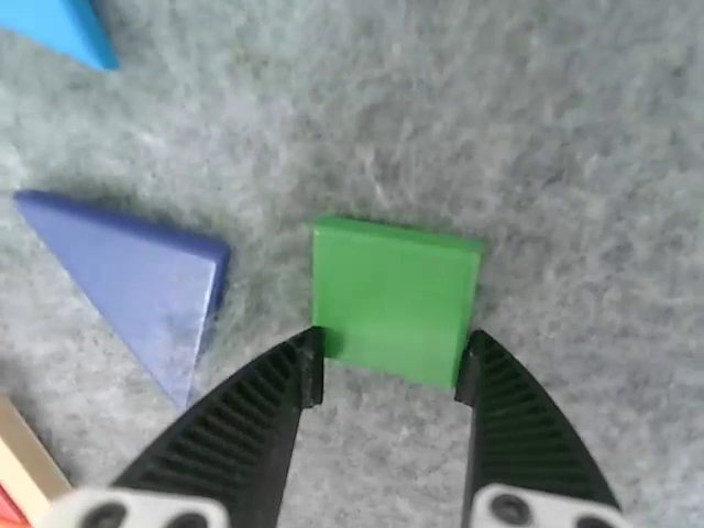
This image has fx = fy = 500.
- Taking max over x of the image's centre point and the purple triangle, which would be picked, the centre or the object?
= the centre
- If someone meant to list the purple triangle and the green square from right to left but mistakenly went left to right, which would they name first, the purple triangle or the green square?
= the purple triangle
